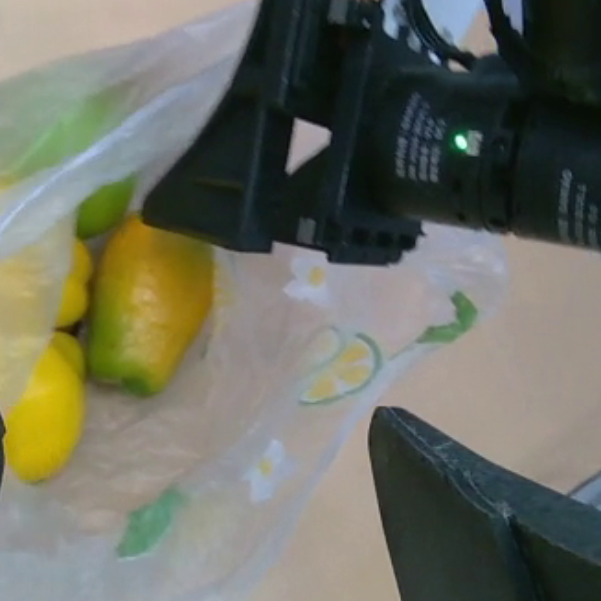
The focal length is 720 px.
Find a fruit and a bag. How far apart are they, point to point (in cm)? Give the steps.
Fruit: at (155, 276), depth: about 37.6 cm
Bag: at (122, 561), depth: about 38.4 cm
Difference in the image plane: about 15.2 cm
Depth difference = 38.4 - 37.6 = 0.8 cm
Distance = sqrt(difference in the image plane^2 + depth difference^2) = sqrt(15.2^2 + 0.8^2) = 15.2 cm
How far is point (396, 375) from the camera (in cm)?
49.9
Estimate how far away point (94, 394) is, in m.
0.40
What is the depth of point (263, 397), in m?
0.46
